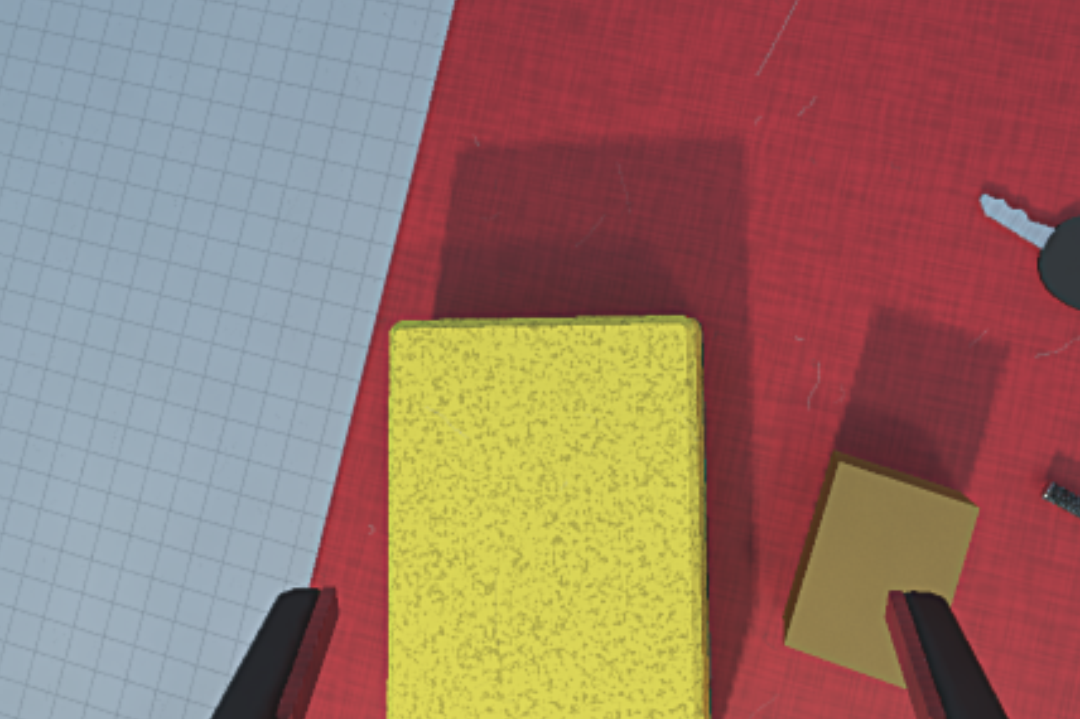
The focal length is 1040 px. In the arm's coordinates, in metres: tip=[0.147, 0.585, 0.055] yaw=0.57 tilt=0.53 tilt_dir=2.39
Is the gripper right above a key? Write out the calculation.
Key: at (1076, 256)
Spot straight below the gripper: (684, 479)
Offset right in the image ≈ 0.093 m
Offset up in the image ≈ 0.052 m
Image right, in the arm's axes = (cos(yaw), sin(yaw)) = (cos(0.57), sin(0.57)) = (0.842, 0.540)
Image up, in the arm's axes = (-sin(yaw), cos(yaw)) = (-0.540, 0.842)
Move = offset right · image right + offset up · image up = 0.093 · (0.842, 0.540) + 0.052 · (-0.540, 0.842) = (0.050, 0.094) m
Goal = tip + move = (0.147, 0.585) + (0.050, 0.094) = (0.197, 0.679) m
Length of the move = √(0.050² + 0.094²) = 0.106 m
Lined up (within 0.02 m)? 0.106 ≥ 0.02, so no
